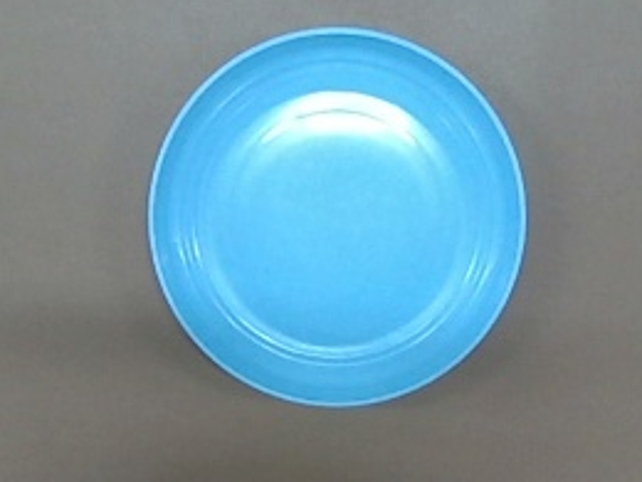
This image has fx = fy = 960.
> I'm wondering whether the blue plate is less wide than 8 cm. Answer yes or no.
No
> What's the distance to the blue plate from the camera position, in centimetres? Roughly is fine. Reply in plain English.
The depth is 52 cm.
